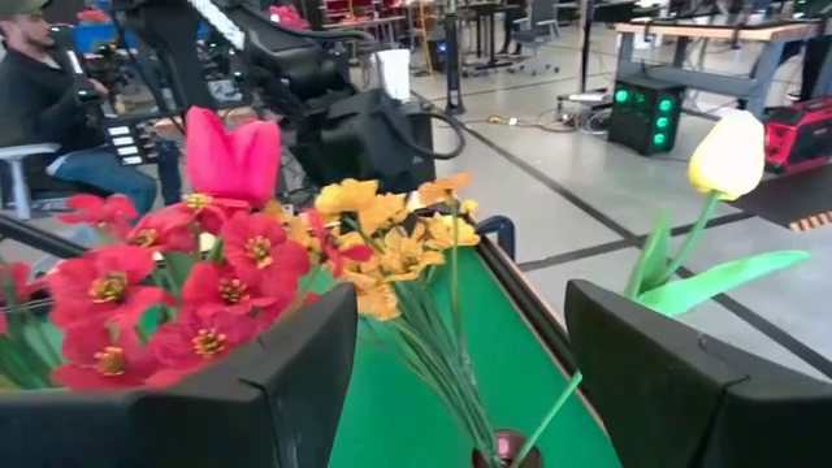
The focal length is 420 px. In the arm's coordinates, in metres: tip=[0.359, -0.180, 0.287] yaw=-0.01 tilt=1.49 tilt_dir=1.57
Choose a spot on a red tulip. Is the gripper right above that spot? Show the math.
Red tulip: pixel (234, 148)
Spot straight below the gripper: below the picture
Gap right in the picture ≈ -0.091 m
Gap up in the picture ≈ 0.095 m
Picture right, in the arm's axes = (cos(yaw), sin(yaw)) = (cos(-0.01), sin(-0.01)) = (1.000, -0.010)
Picture up, in the arm's axes = (-sin(yaw), cos(yaw)) = (0.010, 1.000)
Move = gap right × picture right + gap up × picture up = -0.091 × (1.000, -0.010) + 0.095 × (0.010, 1.000) = (-0.090, 0.096) m
New position = tip + move = (0.359, -0.180) + (-0.090, 0.096) = (0.269, -0.084) m
Distance to move = √((-0.090)² + 0.096²) = 0.132 m
Lined up (within 0.02 m)? 0.132 ≥ 0.02, so no
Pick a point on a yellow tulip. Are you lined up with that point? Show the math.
Yellow tulip: pixel (728, 148)
Spot straight below the gripper: below the picture
Gap right in the picture ≈ 0.156 m
Gap up in the picture ≈ 0.127 m
Picture right, in the arm's axes = (cos(yaw), sin(yaw)) = (cos(-0.01), sin(-0.01)) = (1.000, -0.010)
Picture up, in the arm's axes = (-sin(yaw), cos(yaw)) = (0.010, 1.000)
Move = gap right × picture right + gap up × picture up = 0.156 × (1.000, -0.010) + 0.127 × (0.010, 1.000) = (0.157, 0.125) m
New position = tip + move = (0.359, -0.180) + (0.157, 0.125) = (0.516, -0.055) m
Distance to move = √(0.157² + 0.125²) = 0.201 m
Lined up (within 0.02 m)? 0.201 ≥ 0.02, so no
